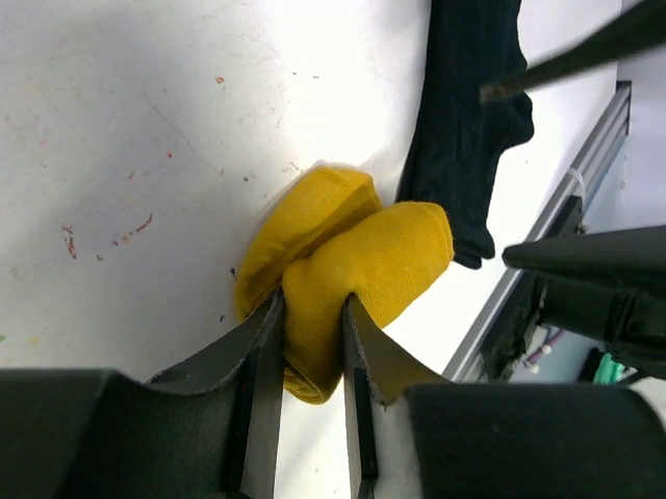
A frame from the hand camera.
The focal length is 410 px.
Quick sanity check: the folded mustard-yellow sock at (375, 260) more than 0.069 m out from the camera?
A: No B: Yes
-> B
i need the depth for the point at (261, 471)
A: 0.097 m B: 0.184 m
-> A
What's the camera's distance to the white table at (125, 125)?
A: 0.153 m B: 0.107 m
-> B
Tell me the distance from the viewpoint to the point at (650, 244).
A: 0.350 m B: 0.249 m C: 0.126 m D: 0.177 m
-> C
I need to know if the point at (41, 267) is closer than 0.07 m to the camera.
A: Yes B: No
-> B
Give the 3D distance separating the point at (41, 267) and the folded mustard-yellow sock at (375, 260).
A: 0.194 m B: 0.098 m
-> B
Range to the point at (263, 60)?
A: 0.078 m B: 0.220 m C: 0.131 m
-> C
Q: distance between the point at (263, 60) and the white table at (125, 125)?
A: 0.050 m B: 0.030 m C: 0.019 m
-> A
